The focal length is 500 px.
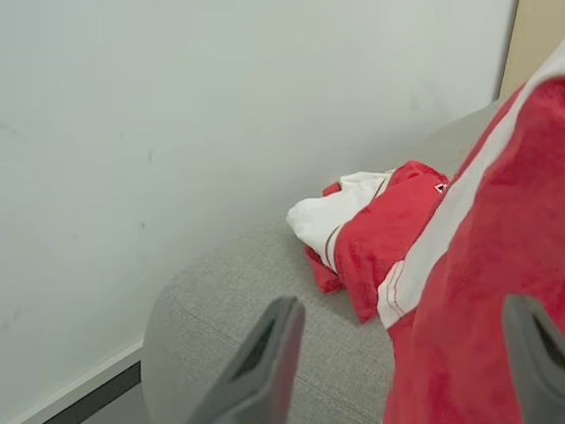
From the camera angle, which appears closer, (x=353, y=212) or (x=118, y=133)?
(x=353, y=212)

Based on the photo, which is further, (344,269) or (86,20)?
(86,20)

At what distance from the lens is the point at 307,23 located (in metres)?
0.88

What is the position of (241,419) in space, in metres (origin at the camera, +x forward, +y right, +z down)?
(0.079, -0.007, 0.033)

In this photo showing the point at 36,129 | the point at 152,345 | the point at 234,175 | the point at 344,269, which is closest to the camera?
the point at 344,269

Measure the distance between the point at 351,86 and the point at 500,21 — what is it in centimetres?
77.3

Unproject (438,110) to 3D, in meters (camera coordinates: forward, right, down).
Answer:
(1.375, 0.435, -0.288)

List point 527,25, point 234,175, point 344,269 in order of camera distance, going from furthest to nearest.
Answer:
point 527,25 > point 234,175 > point 344,269

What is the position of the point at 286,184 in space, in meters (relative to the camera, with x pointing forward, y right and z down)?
(0.979, 0.011, -0.051)

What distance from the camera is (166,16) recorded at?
695 millimetres

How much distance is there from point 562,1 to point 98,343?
55.62 inches

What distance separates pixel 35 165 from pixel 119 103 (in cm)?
12.4

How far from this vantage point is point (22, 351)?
0.69 meters

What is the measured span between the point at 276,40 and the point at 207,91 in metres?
0.15

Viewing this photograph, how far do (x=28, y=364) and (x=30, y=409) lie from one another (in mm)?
69

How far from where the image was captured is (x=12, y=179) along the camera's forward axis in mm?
623

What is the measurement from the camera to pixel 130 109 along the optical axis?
70.1 cm

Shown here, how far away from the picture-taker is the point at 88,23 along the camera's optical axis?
2.071 feet

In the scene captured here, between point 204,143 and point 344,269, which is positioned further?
point 204,143

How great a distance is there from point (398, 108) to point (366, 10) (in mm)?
280

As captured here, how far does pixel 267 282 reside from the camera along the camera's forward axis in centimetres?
49.1

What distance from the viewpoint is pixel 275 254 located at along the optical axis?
1.723ft

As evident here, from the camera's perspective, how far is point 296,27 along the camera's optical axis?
2.839 ft
